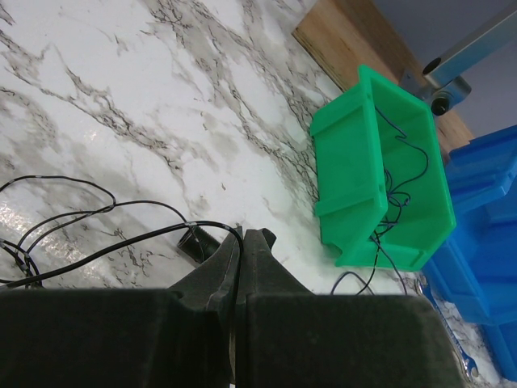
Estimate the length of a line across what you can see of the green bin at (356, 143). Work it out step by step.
True size ≈ 13.3 cm
Edges: (318, 182), (440, 157)
Apparent size = √((440 − 318)² + (182 − 157)²) = 125 px
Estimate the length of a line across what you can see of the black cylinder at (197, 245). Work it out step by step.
True size ≈ 2.1 cm
Edges: (189, 255), (208, 233)
Apparent size = √((208 − 189)² + (255 − 233)²) = 29 px
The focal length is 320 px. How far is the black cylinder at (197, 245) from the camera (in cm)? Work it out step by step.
Depth = focal length × true size ÷ apparent size = 320 × 2.1 ÷ 29 = 23.2 cm
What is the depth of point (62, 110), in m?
0.208
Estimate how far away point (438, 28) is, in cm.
52.4
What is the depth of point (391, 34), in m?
0.514
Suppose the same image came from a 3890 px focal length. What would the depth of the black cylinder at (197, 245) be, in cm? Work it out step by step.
Depth = focal length × true size ÷ apparent size = 3890 × 2.1 ÷ 29 = 281.7 cm
